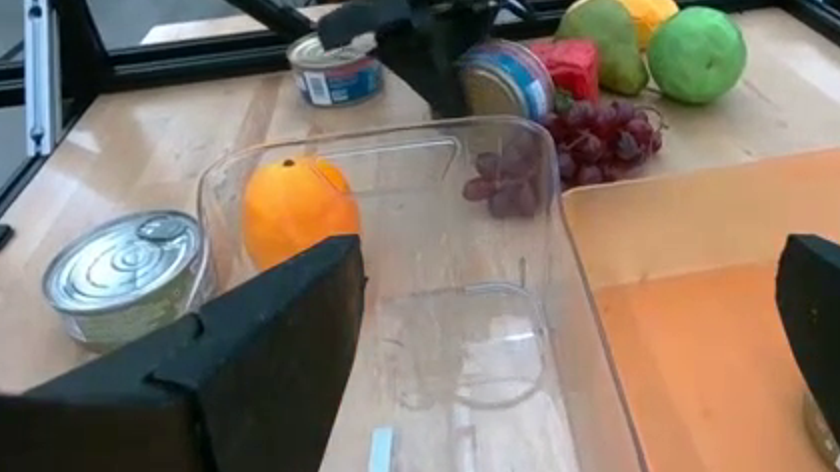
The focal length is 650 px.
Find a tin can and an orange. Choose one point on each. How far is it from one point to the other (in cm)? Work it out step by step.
Tin can: pixel (127, 277), depth ≈ 35.4 cm
Orange: pixel (299, 203), depth ≈ 36.0 cm
Difference across the image ≈ 10.2 cm
Depth difference = 36.0 - 35.4 = 0.6 cm
Distance = √(difference across the image² + depth difference²) = √(10.2² + 0.6²) = 10.2 cm
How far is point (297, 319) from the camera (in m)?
0.08
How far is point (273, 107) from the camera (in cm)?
58.3
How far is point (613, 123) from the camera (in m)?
0.44
